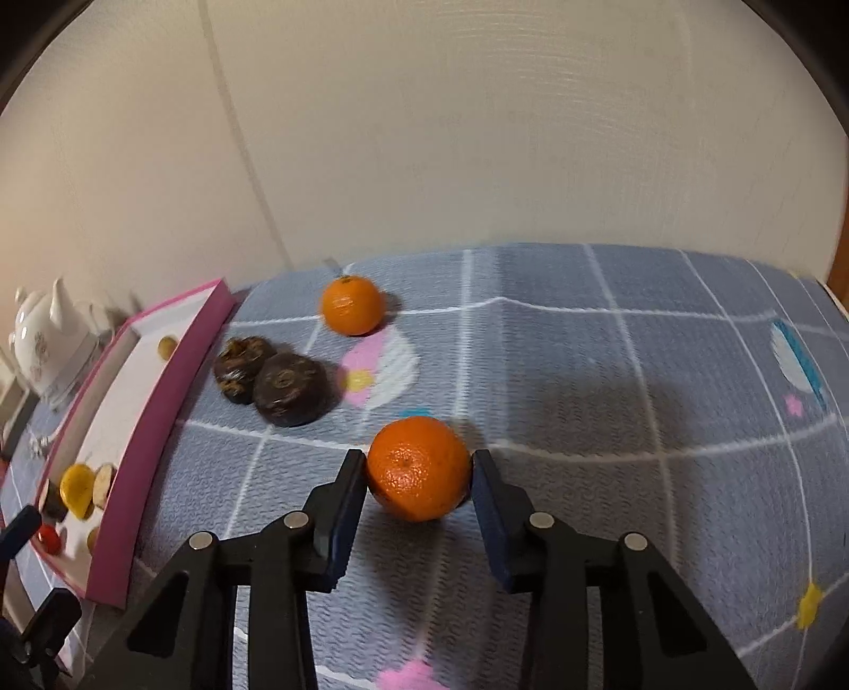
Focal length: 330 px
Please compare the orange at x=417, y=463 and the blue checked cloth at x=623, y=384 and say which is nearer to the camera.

The nearer one is the orange.

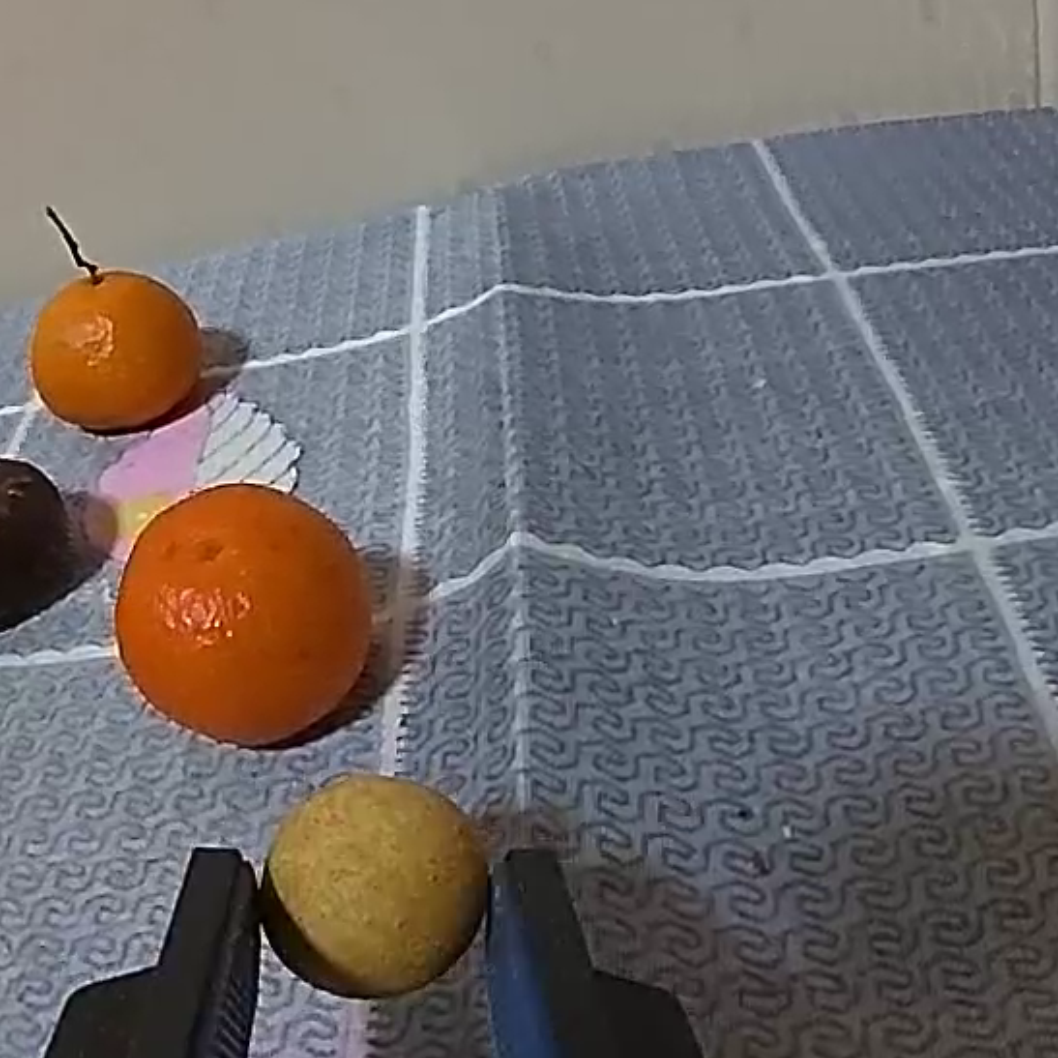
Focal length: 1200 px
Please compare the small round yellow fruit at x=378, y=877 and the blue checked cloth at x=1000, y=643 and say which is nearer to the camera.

The nearer one is the small round yellow fruit.

